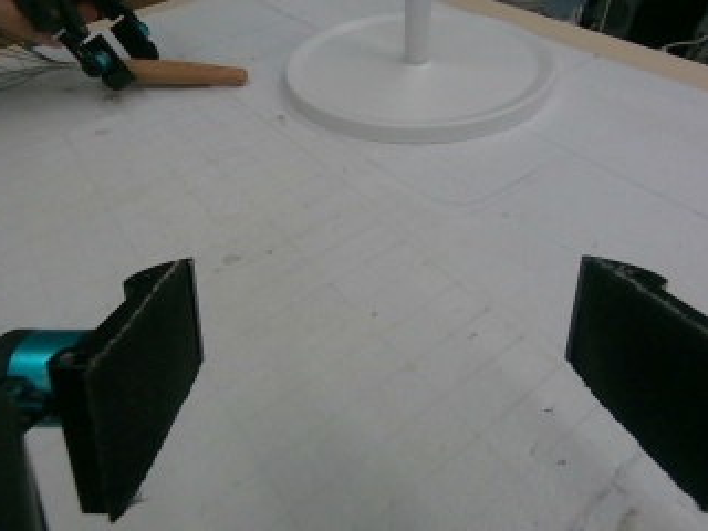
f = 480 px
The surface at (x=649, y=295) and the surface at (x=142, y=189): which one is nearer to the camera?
surface at (x=649, y=295)
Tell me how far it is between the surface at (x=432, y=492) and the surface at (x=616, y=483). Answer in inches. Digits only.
2.4
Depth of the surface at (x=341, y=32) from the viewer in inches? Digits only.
16.6
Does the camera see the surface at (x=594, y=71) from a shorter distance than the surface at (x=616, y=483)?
no
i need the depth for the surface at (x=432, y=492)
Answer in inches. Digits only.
6.3
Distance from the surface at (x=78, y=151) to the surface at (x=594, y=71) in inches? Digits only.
15.1
